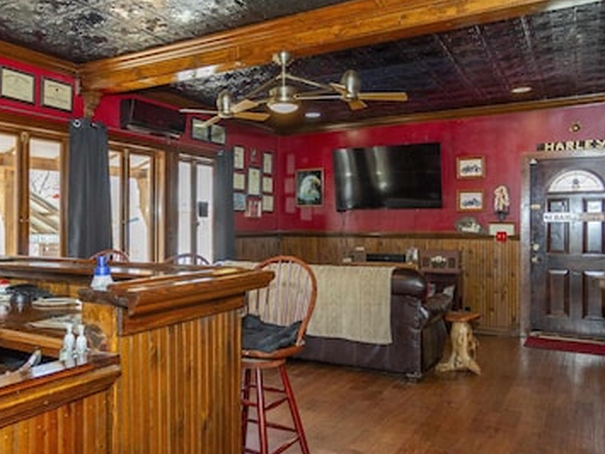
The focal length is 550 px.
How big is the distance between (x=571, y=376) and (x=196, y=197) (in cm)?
445

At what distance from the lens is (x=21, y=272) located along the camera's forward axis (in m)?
2.75

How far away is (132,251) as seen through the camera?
5.89 meters

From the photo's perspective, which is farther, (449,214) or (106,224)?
(449,214)

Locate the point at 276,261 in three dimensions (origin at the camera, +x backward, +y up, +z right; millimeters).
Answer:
(-2987, -191, -146)

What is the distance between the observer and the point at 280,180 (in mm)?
8413

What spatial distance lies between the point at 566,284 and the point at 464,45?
3.33m

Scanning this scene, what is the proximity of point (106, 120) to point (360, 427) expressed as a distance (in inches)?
152

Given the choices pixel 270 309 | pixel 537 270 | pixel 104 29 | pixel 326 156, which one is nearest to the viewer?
pixel 270 309

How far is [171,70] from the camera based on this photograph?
179 inches

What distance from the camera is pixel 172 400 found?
5.87 ft

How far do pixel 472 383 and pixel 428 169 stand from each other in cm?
335

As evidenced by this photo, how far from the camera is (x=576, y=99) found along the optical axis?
6335 millimetres

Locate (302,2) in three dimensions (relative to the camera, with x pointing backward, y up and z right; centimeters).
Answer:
(-366, 147, -1)

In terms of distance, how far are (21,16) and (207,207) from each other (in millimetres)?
3527

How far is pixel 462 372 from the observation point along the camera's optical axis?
486 cm

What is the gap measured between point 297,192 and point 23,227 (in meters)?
4.45

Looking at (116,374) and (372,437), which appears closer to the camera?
(116,374)

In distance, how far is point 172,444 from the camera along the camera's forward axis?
1.79 m

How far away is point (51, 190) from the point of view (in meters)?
4.95

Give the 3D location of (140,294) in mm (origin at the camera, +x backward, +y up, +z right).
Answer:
(-1554, -194, -469)

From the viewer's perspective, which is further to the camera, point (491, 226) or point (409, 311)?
point (491, 226)

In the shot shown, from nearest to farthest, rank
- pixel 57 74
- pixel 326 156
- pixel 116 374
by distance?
pixel 116 374
pixel 57 74
pixel 326 156
